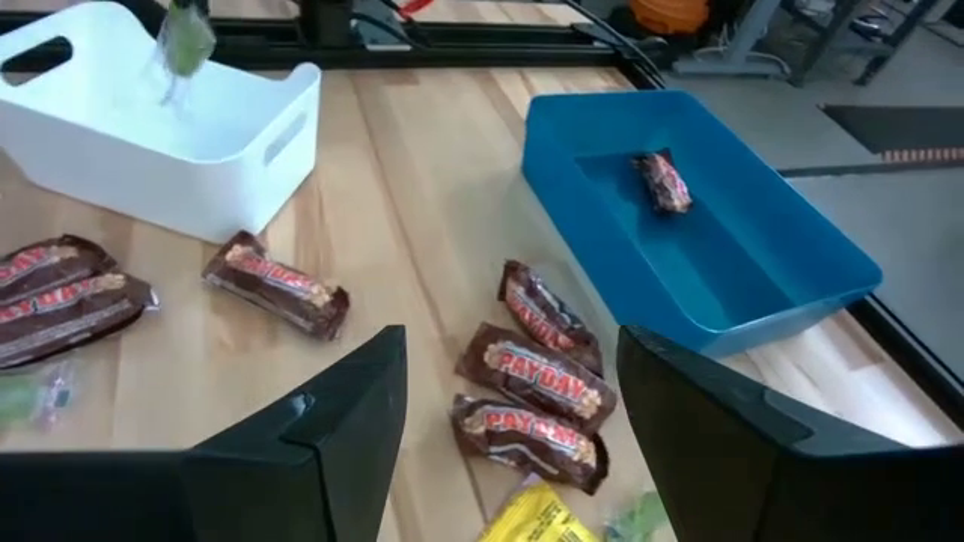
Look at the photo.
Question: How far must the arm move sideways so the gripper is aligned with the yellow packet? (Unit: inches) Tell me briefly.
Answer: For the yellow packet: 0.7 inches right.

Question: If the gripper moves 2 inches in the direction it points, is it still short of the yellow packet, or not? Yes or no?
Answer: Yes.

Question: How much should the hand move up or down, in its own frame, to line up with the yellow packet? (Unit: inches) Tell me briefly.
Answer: 6.3 inches down relative to the gripper axis.

